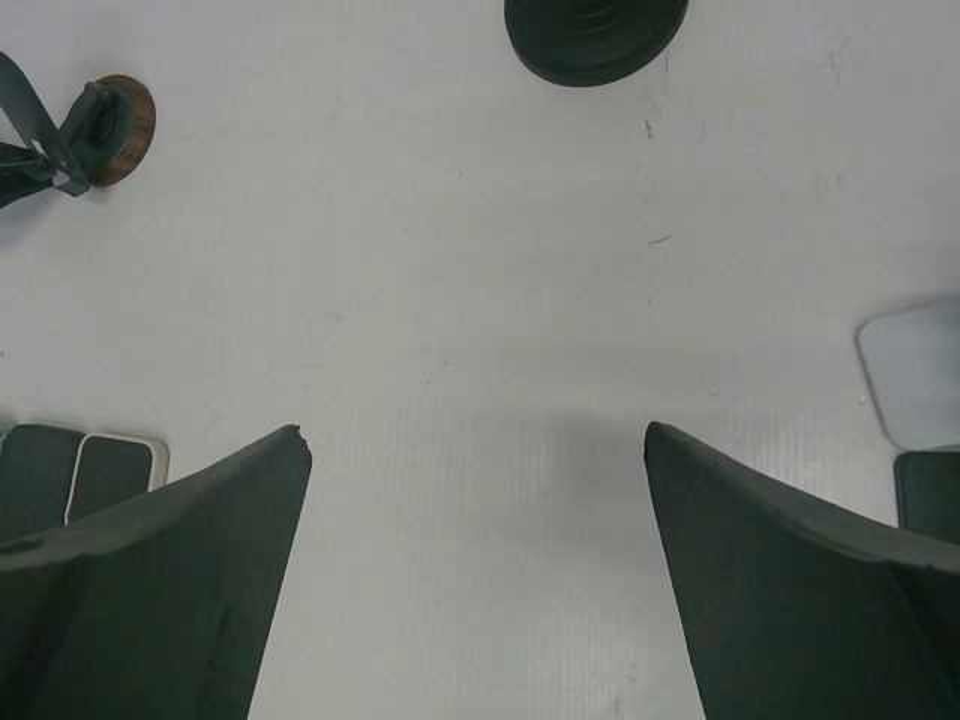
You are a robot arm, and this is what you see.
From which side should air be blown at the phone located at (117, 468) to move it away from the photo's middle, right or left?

Right.

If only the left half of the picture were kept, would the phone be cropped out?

No.

